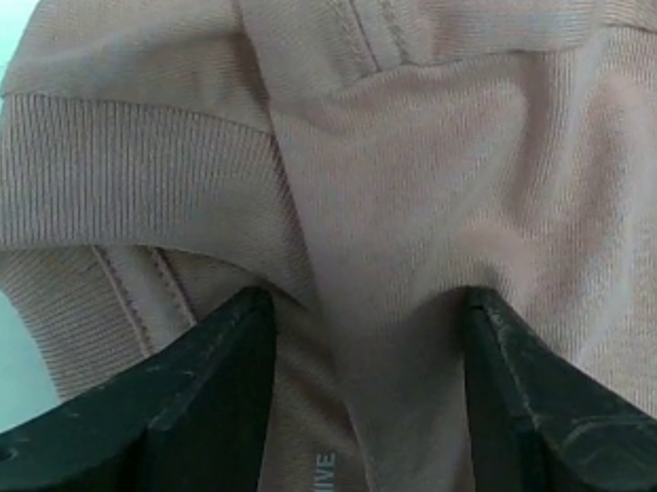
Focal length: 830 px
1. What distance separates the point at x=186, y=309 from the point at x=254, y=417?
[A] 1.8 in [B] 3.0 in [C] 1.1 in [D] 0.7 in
[C] 1.1 in
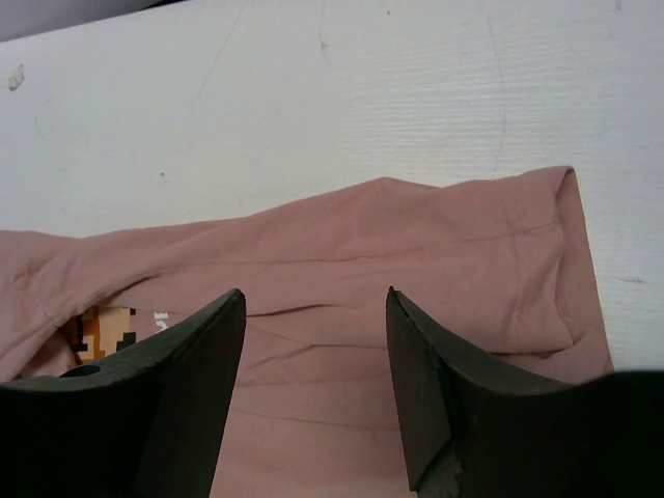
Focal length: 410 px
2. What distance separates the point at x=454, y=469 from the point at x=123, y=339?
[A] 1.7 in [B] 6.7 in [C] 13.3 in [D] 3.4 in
[C] 13.3 in
